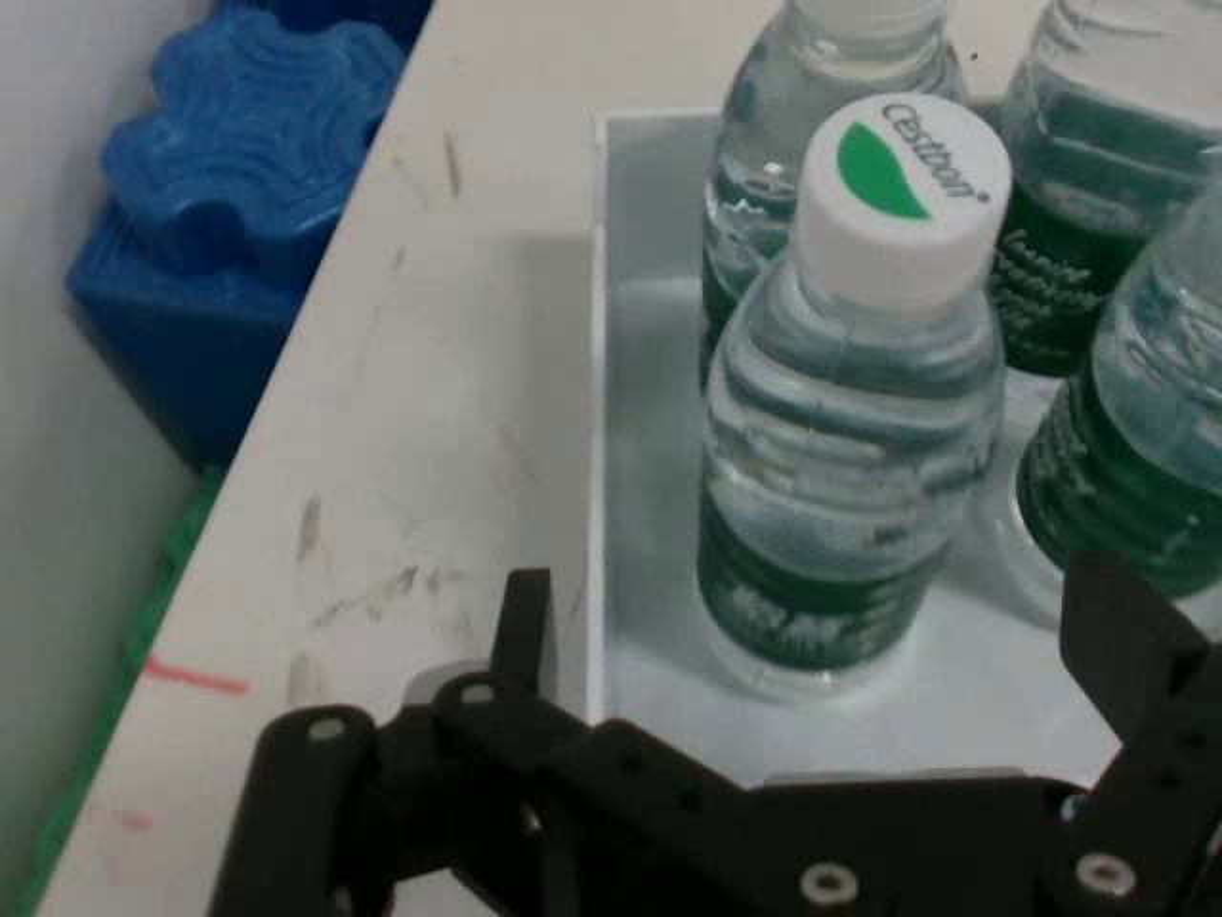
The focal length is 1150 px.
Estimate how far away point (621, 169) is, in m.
0.36
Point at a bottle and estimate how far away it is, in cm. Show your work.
Pixel: (860, 373)
Edge pixels: (709, 384), (1001, 407)
Apparent size = √((1001 - 709)² + (407 - 384)²) = 293 px
Actual size ≈ 5.5 cm
Depth = focal length · actual size / apparent size = 1150 · 5.5 / 293 = 21.6 cm
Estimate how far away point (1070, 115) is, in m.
0.27
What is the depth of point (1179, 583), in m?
0.29
